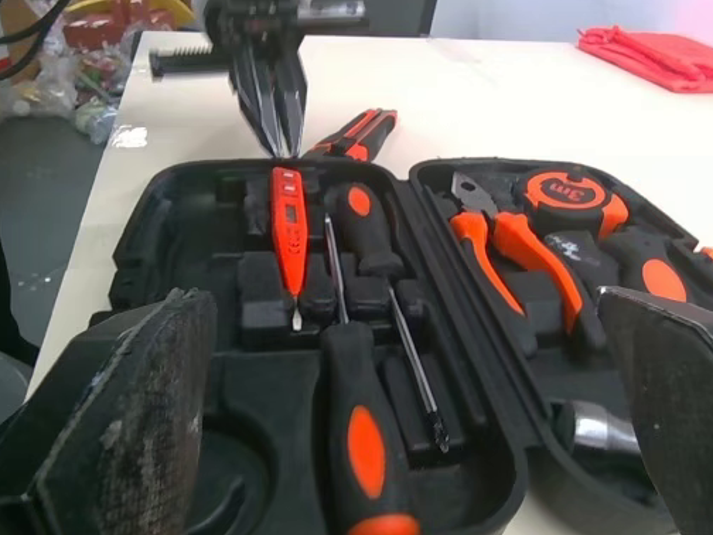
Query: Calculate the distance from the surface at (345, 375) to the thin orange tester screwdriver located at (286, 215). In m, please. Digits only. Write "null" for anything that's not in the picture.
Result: 0.104
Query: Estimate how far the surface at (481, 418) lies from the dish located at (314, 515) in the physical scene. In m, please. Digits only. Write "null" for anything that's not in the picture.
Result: null
